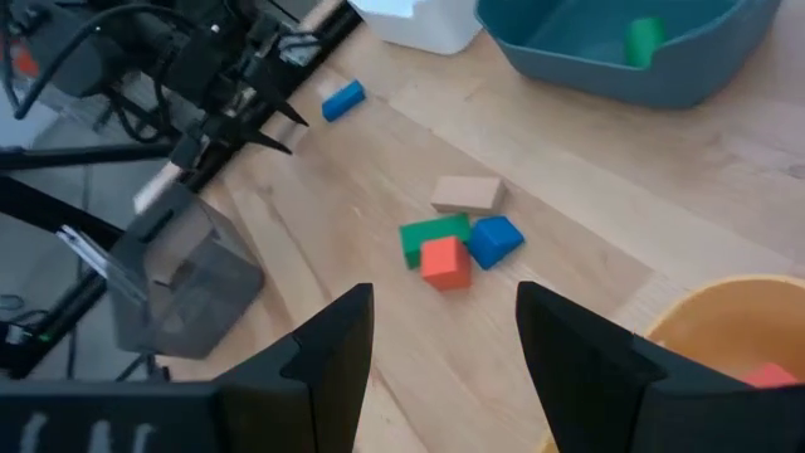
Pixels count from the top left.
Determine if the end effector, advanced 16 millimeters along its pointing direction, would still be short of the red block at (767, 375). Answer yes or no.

yes

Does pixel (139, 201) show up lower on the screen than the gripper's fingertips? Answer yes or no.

no

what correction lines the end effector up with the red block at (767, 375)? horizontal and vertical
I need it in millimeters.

right by 139 millimeters, down by 60 millimeters

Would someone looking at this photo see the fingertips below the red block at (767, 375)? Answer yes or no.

no

